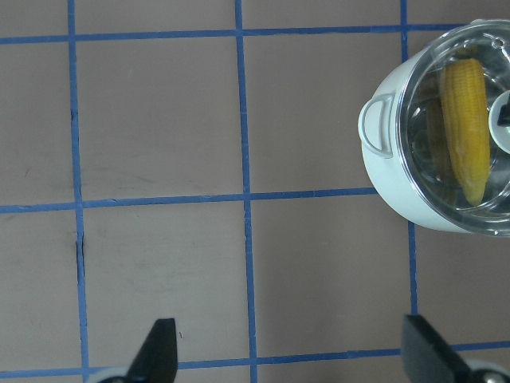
If the gripper moves 50 centimeters in the direction it points, is it still short of the pot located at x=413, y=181, or not? Answer in JSON.

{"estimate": false}

In the wrist image, what vertical offset does the pot have from the end effector's pointing axis in centimeters? Answer in JSON. Use signs: + is down.

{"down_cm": -4.3}

Is the lid inside 94 centimeters of the manipulator's finger tips? Answer in JSON.

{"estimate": true}

How far must I translate sideways so my jaws align with the pot in centimeters? Answer in JSON. Use signs: + is right.

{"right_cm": 16.3}

